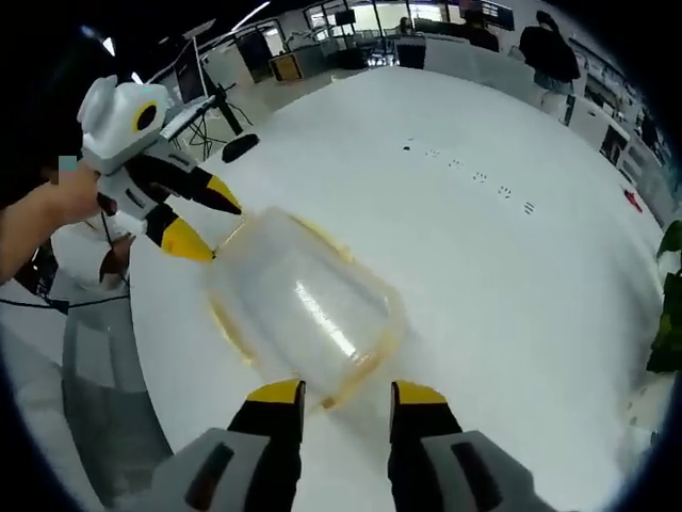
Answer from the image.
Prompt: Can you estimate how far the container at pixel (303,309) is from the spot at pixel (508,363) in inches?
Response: 8.7

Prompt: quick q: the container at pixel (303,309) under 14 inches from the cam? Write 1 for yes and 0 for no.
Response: 1

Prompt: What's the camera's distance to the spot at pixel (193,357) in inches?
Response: 9.3

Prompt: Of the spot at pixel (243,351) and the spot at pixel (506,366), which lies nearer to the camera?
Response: spot at pixel (506,366)

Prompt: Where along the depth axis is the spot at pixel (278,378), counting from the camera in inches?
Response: 8.1

